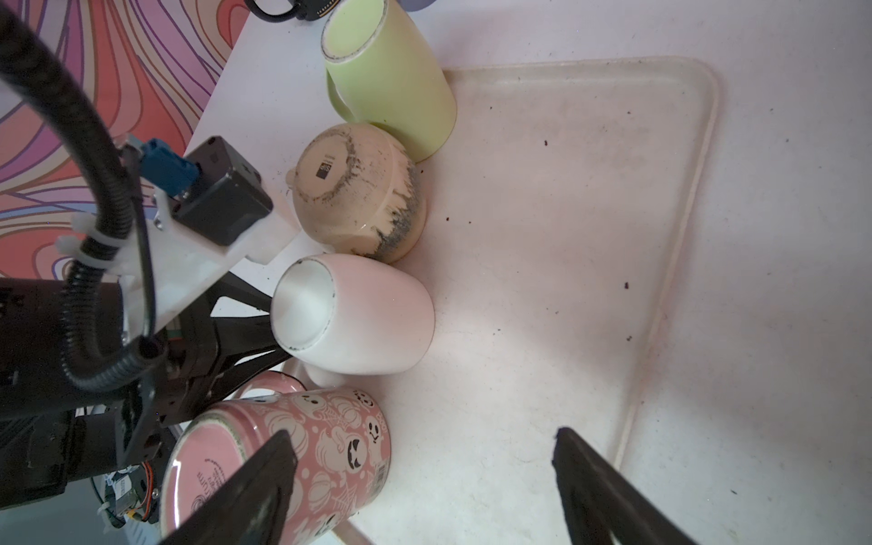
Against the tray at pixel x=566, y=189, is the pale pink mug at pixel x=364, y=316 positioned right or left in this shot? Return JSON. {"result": "left"}
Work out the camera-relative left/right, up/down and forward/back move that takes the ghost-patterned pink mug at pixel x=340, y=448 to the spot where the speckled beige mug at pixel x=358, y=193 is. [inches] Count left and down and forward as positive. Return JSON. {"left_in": -0.4, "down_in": -6.1, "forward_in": 0.5}
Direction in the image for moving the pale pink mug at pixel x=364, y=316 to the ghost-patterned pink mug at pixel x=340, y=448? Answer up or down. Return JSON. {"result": "down"}
